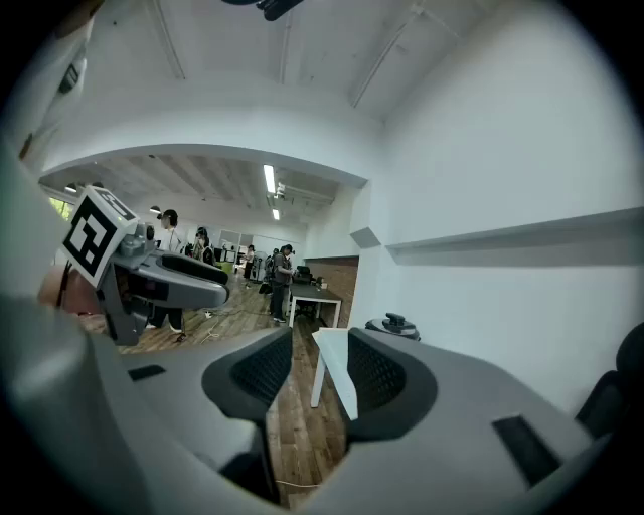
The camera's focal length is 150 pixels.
Tell me how far into the scene the point at 394,326 sits, measured from the camera. Depth: 2.0 feet.
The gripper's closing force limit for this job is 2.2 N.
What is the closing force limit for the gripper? The closing force limit is 2.2 N.
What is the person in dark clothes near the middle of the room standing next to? The person is standing next to a table with white legs.
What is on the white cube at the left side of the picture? A black and white square marker
How far back from the lens is pixel 220,296? Roughly 0.5 feet from the viewpoint.
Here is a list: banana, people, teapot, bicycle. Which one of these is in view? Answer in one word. People
